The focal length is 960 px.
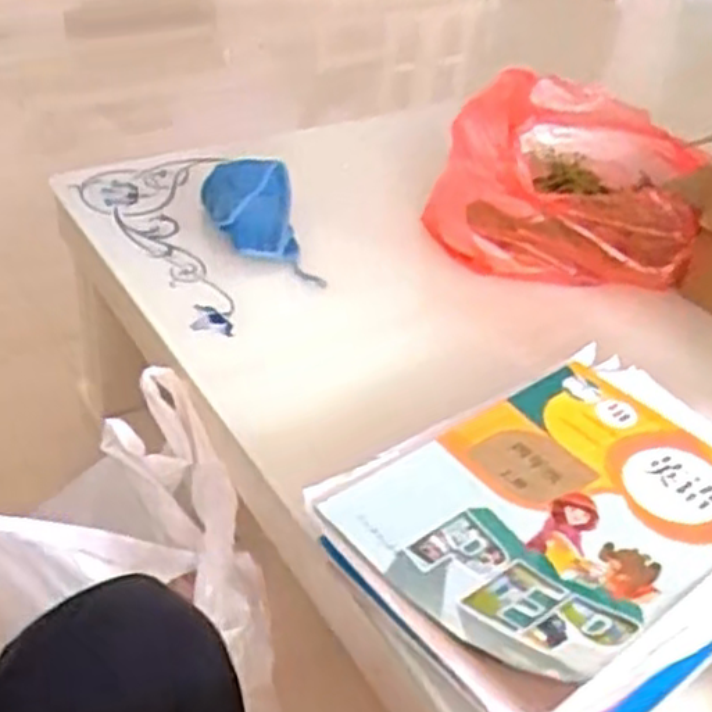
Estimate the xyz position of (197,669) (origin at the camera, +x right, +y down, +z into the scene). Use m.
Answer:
(-0.079, 0.157, 0.484)

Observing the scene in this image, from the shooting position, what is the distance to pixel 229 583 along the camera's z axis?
0.733 meters

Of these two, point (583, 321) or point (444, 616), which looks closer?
point (444, 616)

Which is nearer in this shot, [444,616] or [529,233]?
[444,616]

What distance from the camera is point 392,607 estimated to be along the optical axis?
549 millimetres

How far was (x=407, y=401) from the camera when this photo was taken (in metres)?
0.900

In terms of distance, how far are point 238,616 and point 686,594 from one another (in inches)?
12.62

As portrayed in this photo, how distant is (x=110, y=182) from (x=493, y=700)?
2.397 ft

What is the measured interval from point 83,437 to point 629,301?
27.73 inches

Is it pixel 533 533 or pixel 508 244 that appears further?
pixel 508 244

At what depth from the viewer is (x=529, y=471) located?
64.6cm

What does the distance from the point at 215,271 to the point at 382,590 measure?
440mm

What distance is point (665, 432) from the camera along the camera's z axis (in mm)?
684

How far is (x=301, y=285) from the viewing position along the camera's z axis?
898mm

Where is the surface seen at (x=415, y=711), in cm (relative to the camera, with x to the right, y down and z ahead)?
(4.1, 24.6, 67.3)

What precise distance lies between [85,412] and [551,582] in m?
0.784

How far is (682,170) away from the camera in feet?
3.121

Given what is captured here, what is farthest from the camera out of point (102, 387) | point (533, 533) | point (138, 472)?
point (102, 387)

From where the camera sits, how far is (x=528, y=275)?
35.38 inches

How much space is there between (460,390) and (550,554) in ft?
1.080

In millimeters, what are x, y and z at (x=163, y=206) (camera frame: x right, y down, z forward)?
(-197, -153, 972)

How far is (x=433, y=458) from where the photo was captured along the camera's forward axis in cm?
63.6

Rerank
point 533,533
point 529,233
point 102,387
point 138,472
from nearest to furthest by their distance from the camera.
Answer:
point 533,533 < point 138,472 < point 529,233 < point 102,387
